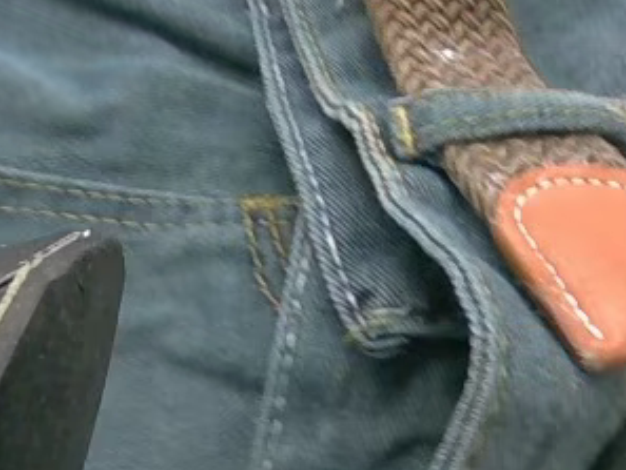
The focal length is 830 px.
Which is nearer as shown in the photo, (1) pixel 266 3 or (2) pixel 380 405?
(2) pixel 380 405

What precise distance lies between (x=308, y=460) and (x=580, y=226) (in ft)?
0.185

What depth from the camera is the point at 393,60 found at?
0.536ft

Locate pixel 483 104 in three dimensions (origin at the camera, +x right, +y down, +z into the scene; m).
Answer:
(0.031, -0.024, 0.148)

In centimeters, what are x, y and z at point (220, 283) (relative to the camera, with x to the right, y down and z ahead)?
(-1.6, 0.9, 15.0)

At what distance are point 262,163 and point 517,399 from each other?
0.075m

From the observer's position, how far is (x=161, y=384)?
0.138 m

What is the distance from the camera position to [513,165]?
0.141m

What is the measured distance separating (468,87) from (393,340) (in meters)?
0.054

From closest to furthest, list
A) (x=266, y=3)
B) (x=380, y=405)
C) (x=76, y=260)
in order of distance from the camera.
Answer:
(x=76, y=260)
(x=380, y=405)
(x=266, y=3)

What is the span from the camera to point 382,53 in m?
0.168

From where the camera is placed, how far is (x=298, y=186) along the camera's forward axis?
0.148m

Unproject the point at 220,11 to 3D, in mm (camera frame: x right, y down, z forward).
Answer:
(-20, -49, 184)

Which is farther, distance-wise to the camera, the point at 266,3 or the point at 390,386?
the point at 266,3

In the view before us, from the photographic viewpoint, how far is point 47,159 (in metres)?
0.161

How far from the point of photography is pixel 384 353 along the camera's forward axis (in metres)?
0.133

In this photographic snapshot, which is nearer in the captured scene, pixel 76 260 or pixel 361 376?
pixel 76 260

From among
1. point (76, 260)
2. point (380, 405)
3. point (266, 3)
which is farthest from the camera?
point (266, 3)

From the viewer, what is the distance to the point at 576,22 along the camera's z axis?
0.635ft

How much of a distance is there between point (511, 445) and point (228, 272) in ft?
0.202

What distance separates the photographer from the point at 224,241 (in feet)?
0.509

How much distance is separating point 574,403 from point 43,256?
2.96 inches

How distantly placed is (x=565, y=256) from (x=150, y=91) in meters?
0.092
